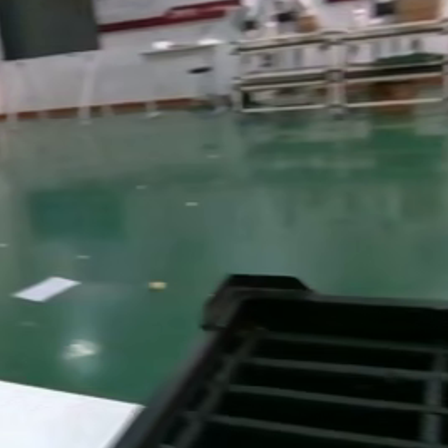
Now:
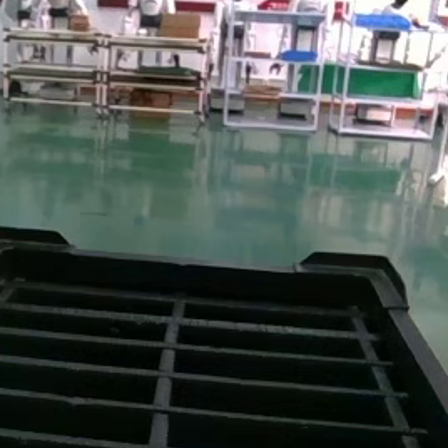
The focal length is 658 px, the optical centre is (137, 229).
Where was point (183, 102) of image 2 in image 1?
[428, 90]
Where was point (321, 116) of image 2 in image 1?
out of view
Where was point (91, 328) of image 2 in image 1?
[339, 386]
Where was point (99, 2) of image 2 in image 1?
out of view
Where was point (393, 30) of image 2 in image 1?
out of view
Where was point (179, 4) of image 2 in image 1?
out of view
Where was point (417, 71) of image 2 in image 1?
out of view
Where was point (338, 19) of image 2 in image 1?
out of view
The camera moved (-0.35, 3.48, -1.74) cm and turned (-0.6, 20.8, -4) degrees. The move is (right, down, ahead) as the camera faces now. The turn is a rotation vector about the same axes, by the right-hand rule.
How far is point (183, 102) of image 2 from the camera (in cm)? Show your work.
Same point in image 1: (428, 90)
Lens distortion: small
With the camera's turn undone = (428, 90) rotated by (0.6, -20.8, 4) degrees = (181, 106)
Parallax in y = 106 - 102 = 4 px, too small to triangulate
Depth by eye ≈ 604.2 cm
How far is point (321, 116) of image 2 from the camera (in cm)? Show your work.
Same point in image 1: out of view, so can't triangulate
Depth by eye ≈ 596.5 cm
